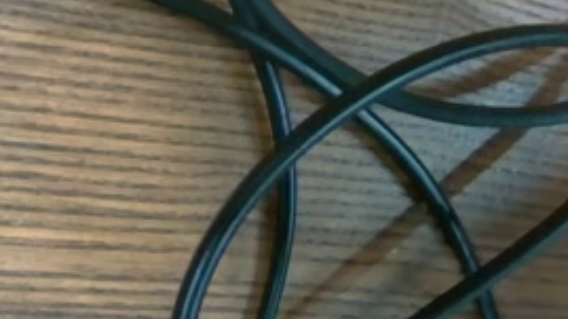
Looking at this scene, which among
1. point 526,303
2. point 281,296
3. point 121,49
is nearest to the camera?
point 121,49

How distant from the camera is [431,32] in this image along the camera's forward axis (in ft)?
0.458

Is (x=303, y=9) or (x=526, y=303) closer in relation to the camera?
(x=303, y=9)

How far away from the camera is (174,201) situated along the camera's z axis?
0.126m

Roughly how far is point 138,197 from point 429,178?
0.058 m

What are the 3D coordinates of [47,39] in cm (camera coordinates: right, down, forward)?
(-4.0, -2.0, 11.2)

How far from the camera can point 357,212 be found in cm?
14.2

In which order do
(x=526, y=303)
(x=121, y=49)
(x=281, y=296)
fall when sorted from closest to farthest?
(x=121, y=49) → (x=281, y=296) → (x=526, y=303)

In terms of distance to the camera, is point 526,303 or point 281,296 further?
point 526,303

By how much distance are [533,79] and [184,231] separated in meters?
0.079

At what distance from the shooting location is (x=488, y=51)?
135 mm

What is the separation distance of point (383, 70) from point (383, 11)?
15mm

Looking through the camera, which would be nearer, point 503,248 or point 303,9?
point 303,9

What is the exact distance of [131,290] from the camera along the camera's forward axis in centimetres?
12.7

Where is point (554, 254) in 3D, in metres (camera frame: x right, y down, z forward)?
(0.059, 0.021, 0.163)

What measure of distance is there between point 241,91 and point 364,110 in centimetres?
2.5

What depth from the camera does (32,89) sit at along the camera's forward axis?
112 millimetres

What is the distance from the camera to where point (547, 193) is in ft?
0.520

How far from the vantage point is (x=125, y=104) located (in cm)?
11.9

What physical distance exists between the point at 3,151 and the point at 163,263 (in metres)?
0.036

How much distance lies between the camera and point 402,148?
0.139 m

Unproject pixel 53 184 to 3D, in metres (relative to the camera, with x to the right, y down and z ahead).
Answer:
(-0.041, 0.004, 0.117)

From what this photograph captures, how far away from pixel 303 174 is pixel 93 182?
4.0 cm
